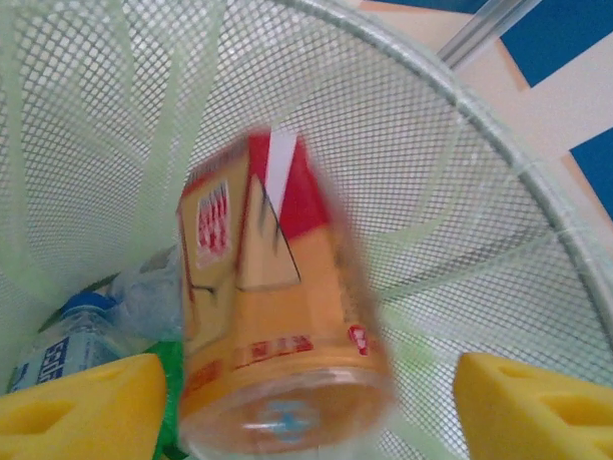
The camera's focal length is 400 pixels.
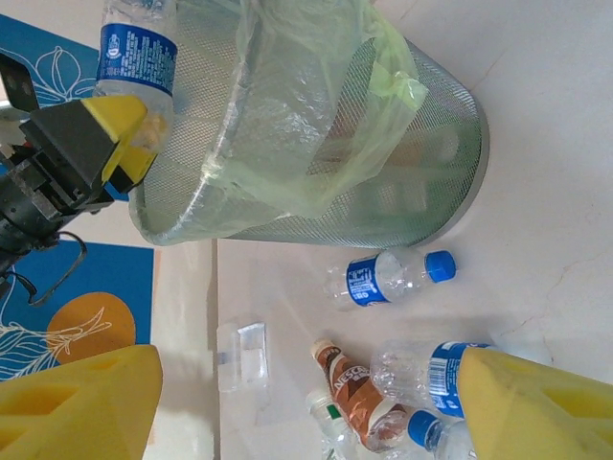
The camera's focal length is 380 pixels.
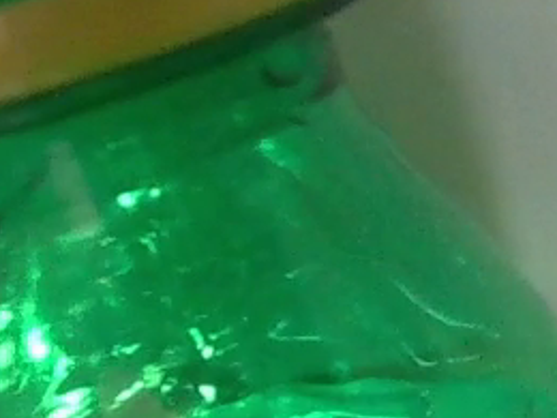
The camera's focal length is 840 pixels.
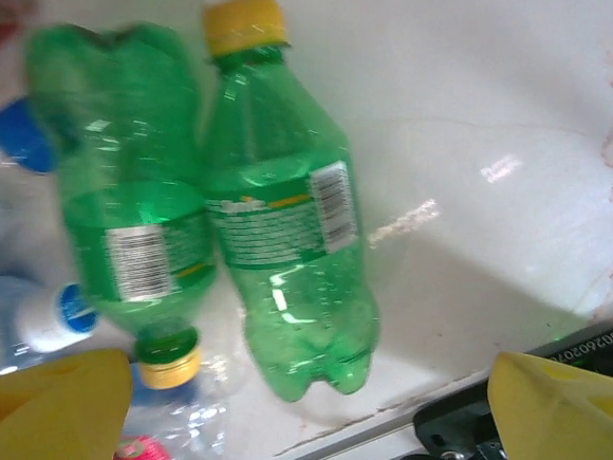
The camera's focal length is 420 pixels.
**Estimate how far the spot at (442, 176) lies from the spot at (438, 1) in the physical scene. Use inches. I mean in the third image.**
0.7 in

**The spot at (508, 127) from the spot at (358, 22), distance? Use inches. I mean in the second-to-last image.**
0.7 in

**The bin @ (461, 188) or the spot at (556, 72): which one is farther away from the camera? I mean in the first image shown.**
The spot at (556, 72)

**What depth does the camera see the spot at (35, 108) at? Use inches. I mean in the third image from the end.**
12.0 in

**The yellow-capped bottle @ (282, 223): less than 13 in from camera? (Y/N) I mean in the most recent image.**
Y

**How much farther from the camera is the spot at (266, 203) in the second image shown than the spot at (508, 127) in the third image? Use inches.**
6.5 in

